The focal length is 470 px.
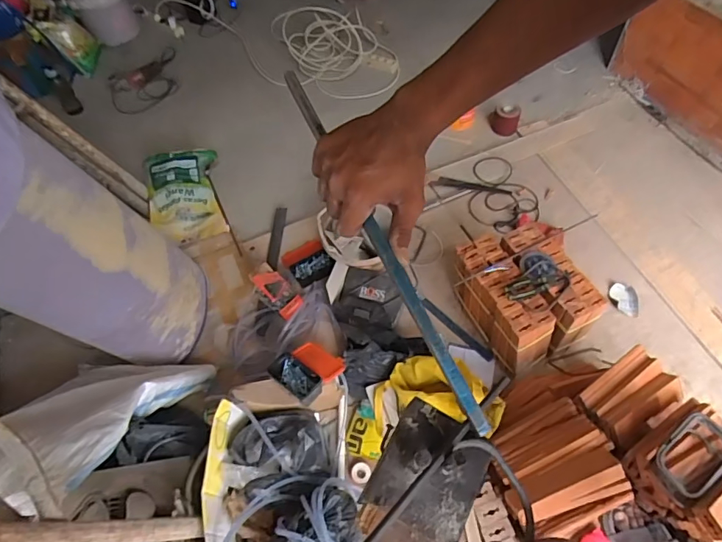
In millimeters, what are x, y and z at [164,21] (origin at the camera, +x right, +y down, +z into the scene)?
(-998, -1275, 2494)

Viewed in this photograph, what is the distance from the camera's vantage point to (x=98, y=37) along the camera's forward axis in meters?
2.317

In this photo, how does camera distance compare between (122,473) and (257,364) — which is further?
(257,364)

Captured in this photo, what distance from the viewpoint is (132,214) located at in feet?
4.462

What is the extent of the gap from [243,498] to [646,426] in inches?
36.44

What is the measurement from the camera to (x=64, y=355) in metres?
1.549

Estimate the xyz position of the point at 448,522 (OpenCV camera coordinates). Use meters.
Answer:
(0.068, 0.192, 0.356)

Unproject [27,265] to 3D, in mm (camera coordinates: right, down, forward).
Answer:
(-691, -11, 1038)

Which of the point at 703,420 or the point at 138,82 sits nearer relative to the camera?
the point at 703,420

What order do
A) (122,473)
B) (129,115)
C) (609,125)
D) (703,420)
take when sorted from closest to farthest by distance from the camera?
(703,420) < (122,473) < (609,125) < (129,115)

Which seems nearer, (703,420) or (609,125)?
(703,420)

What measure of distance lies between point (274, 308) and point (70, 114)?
1455 mm

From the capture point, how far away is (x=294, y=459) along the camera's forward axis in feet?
3.681

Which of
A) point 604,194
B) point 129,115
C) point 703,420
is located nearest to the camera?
point 703,420

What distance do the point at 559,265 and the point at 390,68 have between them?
1.478 m

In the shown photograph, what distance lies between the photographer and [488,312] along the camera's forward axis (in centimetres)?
133.9

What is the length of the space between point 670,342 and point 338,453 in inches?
41.74

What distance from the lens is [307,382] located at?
1227mm

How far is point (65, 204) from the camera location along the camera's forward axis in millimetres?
1130

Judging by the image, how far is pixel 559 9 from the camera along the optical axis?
0.332 m

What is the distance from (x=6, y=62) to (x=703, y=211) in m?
2.821

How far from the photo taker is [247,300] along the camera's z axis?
5.221 feet

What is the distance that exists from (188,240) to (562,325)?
130.6 cm
